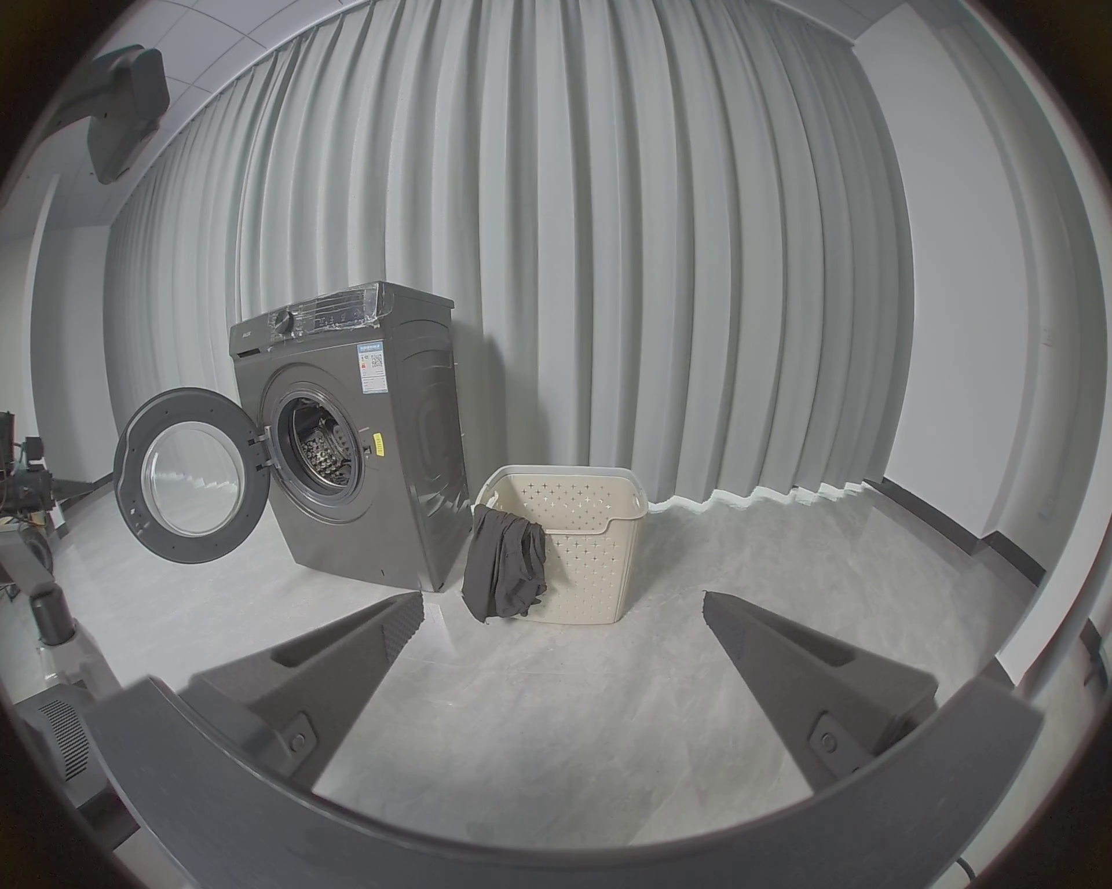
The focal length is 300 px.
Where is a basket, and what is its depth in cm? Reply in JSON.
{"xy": [588, 510], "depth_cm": 86.0}
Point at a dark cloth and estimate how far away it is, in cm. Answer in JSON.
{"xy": [504, 575], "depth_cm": 60.7}
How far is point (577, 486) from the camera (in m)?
0.844
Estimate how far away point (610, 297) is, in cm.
101.8
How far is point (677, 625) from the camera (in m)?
0.692
